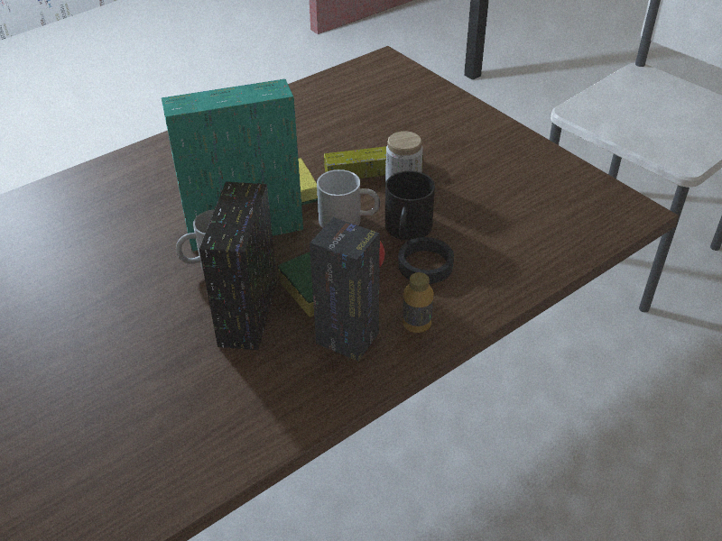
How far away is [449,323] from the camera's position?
4.328 feet

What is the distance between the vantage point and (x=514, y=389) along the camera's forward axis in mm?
2069

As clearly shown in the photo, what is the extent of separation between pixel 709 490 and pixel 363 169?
1079 mm

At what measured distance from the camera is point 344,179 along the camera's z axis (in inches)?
58.88

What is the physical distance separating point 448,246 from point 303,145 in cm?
44.3

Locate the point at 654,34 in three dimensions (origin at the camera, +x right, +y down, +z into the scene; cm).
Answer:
(81.9, -65.8, 227.9)

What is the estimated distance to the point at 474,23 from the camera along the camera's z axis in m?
3.058

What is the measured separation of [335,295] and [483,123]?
2.396ft

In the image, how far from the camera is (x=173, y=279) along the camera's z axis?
1399 millimetres

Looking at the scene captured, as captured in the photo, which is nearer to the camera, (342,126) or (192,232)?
(192,232)

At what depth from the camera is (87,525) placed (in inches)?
41.69

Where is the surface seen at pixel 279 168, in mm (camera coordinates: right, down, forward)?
(-139, -174, 1389)

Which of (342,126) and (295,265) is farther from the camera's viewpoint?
(342,126)

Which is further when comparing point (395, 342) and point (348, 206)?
point (348, 206)

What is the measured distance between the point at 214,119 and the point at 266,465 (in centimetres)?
54.4

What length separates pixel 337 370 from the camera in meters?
1.248

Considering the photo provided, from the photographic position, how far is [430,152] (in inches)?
65.88
